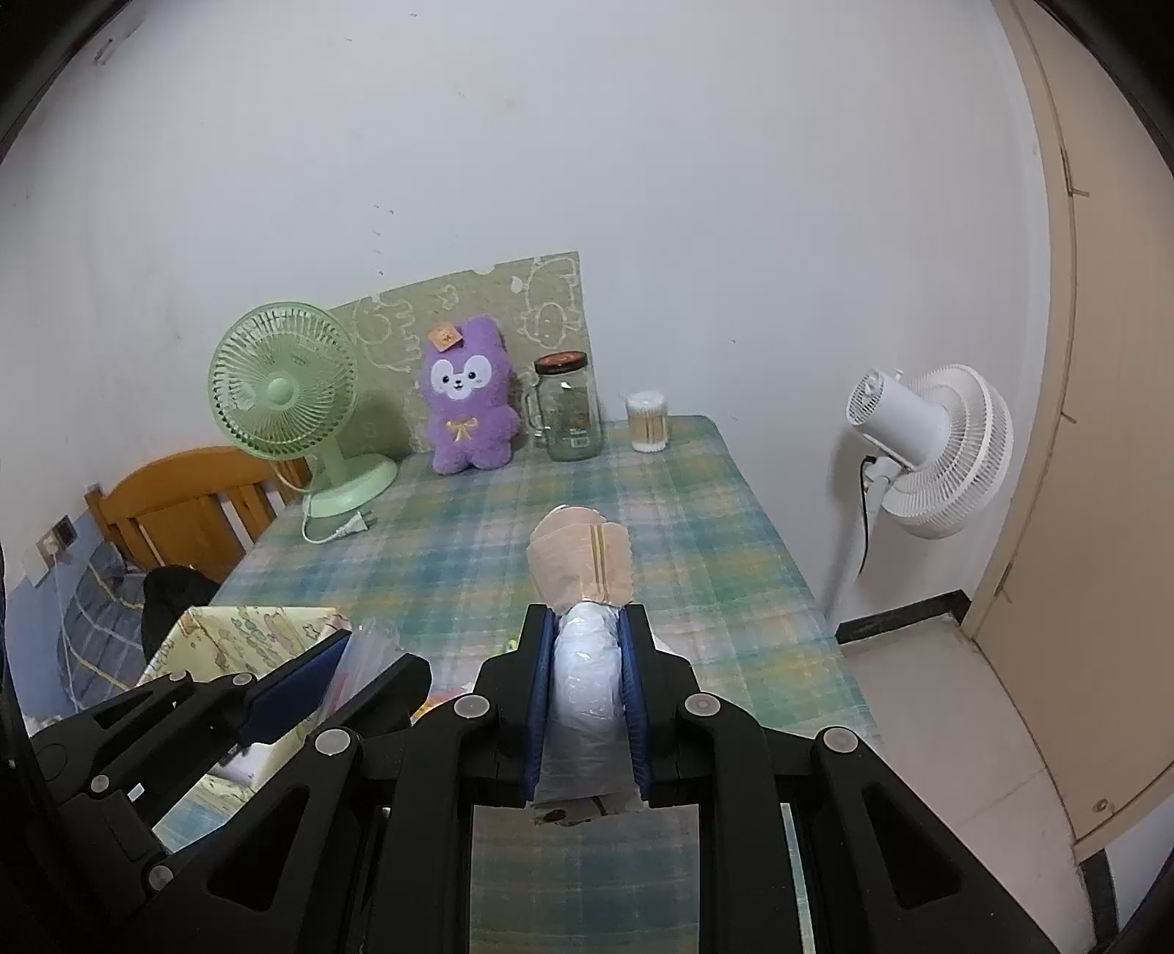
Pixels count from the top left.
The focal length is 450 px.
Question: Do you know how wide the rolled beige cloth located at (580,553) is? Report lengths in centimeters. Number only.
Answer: 3.1

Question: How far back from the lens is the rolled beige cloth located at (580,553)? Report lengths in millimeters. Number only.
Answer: 123

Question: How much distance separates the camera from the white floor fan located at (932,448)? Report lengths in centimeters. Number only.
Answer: 51.8

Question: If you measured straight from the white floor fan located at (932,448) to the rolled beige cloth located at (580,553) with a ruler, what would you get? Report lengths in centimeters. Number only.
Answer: 65.8

